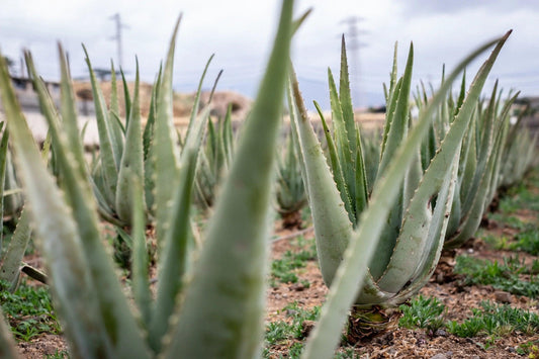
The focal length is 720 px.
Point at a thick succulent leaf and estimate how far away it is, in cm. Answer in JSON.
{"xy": [176, 237], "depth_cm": 115.1}
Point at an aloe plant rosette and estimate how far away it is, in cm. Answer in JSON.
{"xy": [353, 198], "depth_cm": 172.8}
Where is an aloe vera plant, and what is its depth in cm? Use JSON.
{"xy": [130, 149], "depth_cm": 213.4}
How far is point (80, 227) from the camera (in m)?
1.12
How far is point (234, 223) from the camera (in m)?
1.07
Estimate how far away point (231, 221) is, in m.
1.07
